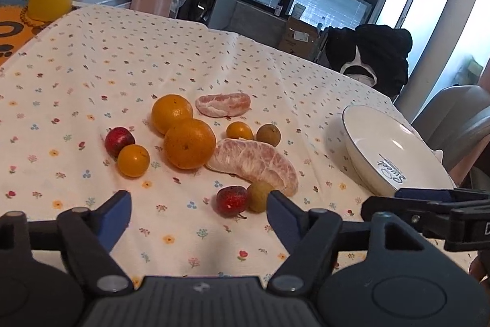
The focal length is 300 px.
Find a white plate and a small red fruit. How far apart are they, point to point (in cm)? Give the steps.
White plate: at (389, 158), depth ≈ 37.0 cm
Small red fruit: at (119, 136), depth ≈ 23.2 cm
Gap across the image ≈ 34.0 cm
Depth gap = 37.0 − 23.2 = 13.8 cm
Straight-line distance = √(gap across the image² + depth gap²) = √(34.0² + 13.8²) = 36.7 cm
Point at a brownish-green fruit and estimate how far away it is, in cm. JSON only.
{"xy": [269, 134], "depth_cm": 30.0}
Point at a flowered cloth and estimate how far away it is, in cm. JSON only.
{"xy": [23, 145], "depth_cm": 21.4}
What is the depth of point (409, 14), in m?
1.517
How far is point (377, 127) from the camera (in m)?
0.394
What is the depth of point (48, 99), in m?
0.266
